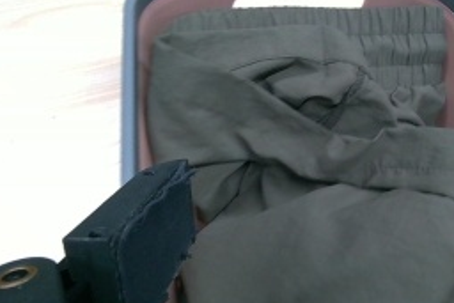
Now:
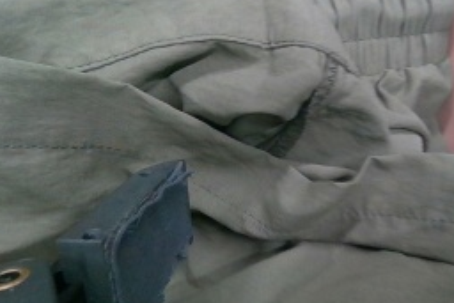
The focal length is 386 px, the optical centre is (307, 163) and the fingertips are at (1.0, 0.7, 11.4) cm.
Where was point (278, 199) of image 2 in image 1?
[326, 154]
